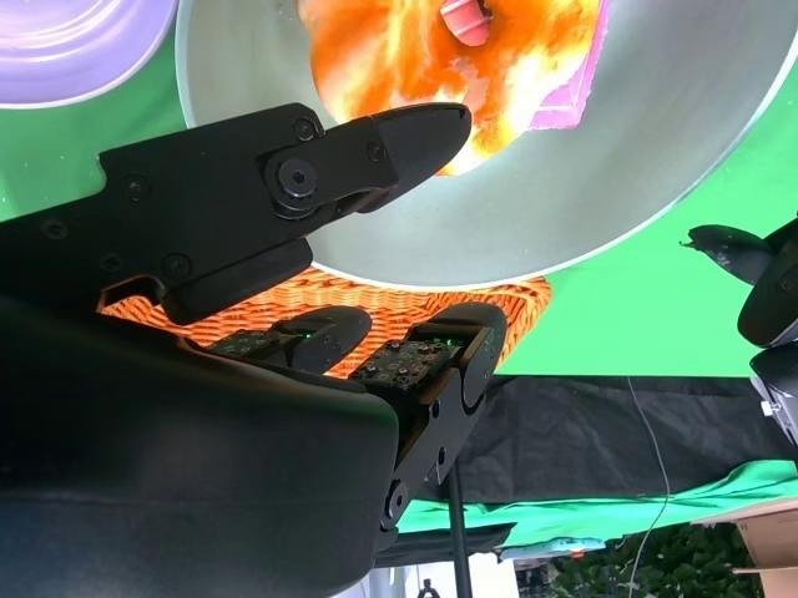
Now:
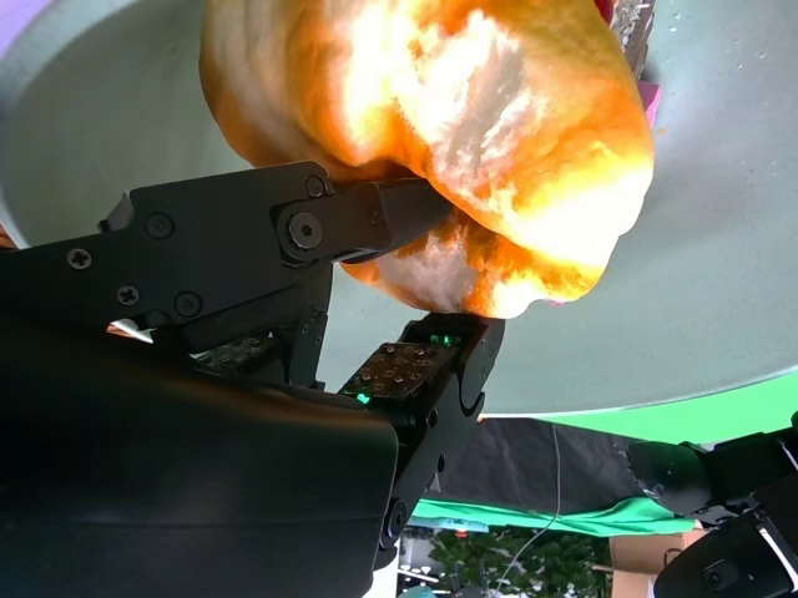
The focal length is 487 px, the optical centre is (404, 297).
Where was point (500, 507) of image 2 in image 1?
[606, 497]
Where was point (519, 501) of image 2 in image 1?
[624, 487]
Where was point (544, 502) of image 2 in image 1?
[650, 484]
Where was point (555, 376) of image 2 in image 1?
[591, 226]
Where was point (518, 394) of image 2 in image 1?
[564, 251]
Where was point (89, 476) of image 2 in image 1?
on the gripper
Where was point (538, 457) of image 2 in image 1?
[631, 439]
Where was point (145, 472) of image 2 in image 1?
on the gripper
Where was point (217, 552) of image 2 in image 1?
on the gripper
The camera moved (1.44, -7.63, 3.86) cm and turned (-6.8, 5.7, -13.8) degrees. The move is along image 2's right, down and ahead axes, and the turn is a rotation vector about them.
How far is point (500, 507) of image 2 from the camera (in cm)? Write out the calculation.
In image 1: (606, 497)
Lens distortion: small
With the camera's turn undone = (606, 497) rotated by (6.8, -5.7, 13.8) degrees = (502, 461)
Shift in y = 461 - 507 = -46 px
Pixels from centre = 461 - 297 = 164 px
Depth = (focal length · move down - pixels from centre · move ahead) / shift = (487 · (-7.63) - 164 · 3.86) / (-46) = (-3715.81 - 633.04) / (-46) = -4348.85 / (-46) = 94.5 cm
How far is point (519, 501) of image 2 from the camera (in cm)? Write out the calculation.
In image 1: (624, 487)
Lens distortion: small
With the camera's turn undone = (624, 487) rotated by (6.8, -5.7, 13.8) degrees = (520, 456)
Shift in y = 456 - 501 = -45 px
Pixels from centre = 456 - 297 = 159 px
Depth = (focal length · move down - pixels from centre · move ahead) / shift = (487 · (-7.63) - 159 · 3.86) / (-45) = (-3715.81 - 613.74) / (-45) = -4329.55 / (-45) = 96.2 cm
